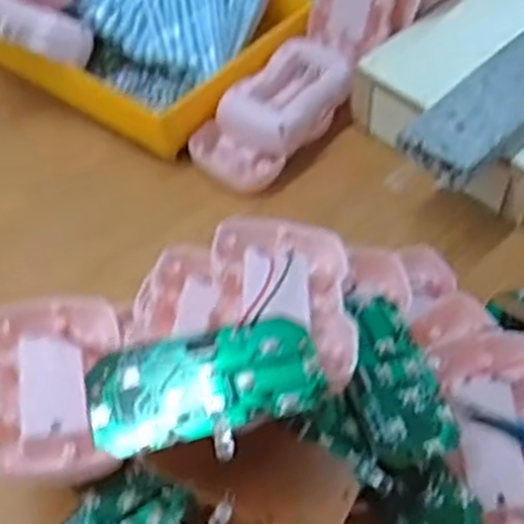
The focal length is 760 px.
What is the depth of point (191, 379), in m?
0.243
